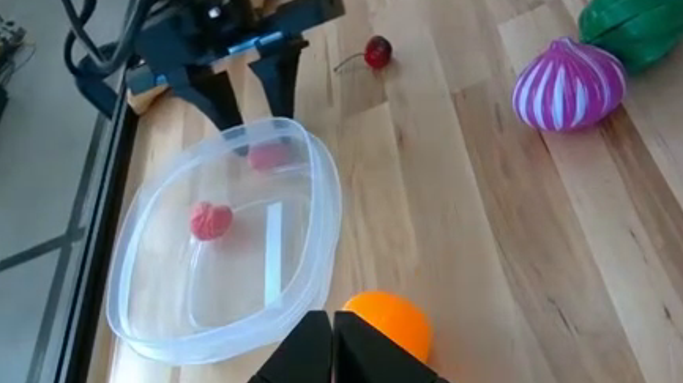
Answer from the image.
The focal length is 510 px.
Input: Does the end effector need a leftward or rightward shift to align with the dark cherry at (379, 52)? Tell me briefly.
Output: Right, that's it.
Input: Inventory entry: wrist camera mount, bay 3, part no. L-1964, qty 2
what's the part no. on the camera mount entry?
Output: Part no. L-1964
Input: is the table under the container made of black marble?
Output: No, the tabletop is light wood.
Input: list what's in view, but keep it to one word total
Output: Groceries
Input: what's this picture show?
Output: A robot workspace with black grippers around a clear plastic container on a wooden table, with toy-like produce scattered nearby.
